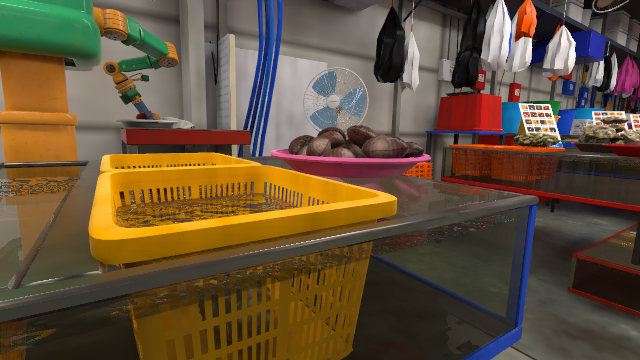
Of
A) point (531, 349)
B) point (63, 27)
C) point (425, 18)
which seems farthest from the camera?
point (425, 18)

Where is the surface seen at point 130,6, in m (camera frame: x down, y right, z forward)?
(-0.903, -0.987, 1.656)

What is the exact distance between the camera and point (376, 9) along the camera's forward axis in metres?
2.537

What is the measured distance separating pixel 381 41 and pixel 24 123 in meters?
2.161

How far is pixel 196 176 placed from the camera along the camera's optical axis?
0.549 meters

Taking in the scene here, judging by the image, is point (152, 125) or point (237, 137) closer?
point (152, 125)

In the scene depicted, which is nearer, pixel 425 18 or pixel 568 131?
pixel 425 18

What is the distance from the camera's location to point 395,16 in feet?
7.338

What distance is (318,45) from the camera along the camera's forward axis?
2294 mm

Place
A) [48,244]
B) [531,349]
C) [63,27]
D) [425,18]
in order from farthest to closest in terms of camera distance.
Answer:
[425,18]
[531,349]
[63,27]
[48,244]

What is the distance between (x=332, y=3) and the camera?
90.96 inches

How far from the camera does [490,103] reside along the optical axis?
2623mm

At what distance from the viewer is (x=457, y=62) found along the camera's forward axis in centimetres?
282.6

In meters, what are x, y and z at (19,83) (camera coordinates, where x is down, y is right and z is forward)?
(-0.233, -0.724, 0.767)

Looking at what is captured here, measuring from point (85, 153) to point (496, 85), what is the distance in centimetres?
380.0

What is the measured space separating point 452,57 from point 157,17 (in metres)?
2.617

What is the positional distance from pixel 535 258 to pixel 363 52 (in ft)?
6.332

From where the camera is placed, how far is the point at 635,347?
4.076ft

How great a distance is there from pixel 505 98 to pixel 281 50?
9.644 feet

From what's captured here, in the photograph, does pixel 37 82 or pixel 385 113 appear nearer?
pixel 37 82

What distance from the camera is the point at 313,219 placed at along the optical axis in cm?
27.6

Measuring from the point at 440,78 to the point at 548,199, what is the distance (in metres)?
2.018

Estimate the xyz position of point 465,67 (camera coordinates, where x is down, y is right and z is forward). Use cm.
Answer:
(-97.6, 126.2, 275.9)
